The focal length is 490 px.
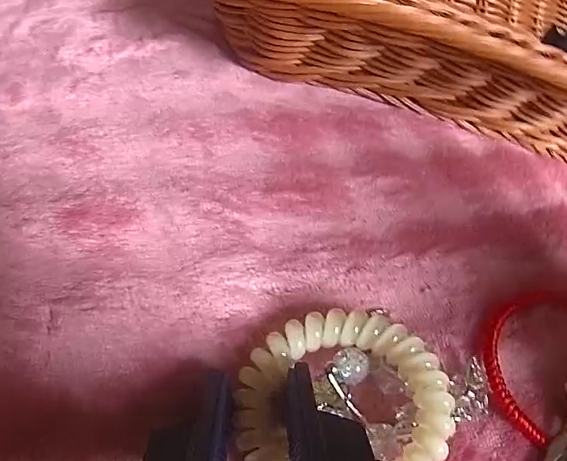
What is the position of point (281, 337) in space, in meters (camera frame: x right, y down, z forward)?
(-0.001, 0.027, 0.123)

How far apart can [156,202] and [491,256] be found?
0.372 ft

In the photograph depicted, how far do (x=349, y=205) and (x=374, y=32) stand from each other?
0.062 m

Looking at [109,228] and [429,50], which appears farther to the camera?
[429,50]

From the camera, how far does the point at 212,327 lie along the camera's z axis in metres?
0.125

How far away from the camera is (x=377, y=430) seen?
110 millimetres

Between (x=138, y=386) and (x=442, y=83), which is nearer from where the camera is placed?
(x=138, y=386)

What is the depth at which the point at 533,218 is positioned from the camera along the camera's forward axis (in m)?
0.179

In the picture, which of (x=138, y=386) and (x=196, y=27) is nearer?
(x=138, y=386)

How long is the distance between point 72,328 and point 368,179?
0.110 meters

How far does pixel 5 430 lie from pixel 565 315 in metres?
0.173

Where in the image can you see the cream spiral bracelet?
(413, 374)

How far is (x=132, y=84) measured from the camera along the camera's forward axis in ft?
0.606

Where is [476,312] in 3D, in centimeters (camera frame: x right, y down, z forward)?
(6.0, 2.5, 14.4)

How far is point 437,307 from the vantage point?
0.467 feet

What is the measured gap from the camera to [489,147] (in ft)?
0.670

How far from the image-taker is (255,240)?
0.146 m

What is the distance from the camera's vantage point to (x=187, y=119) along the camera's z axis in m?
0.176
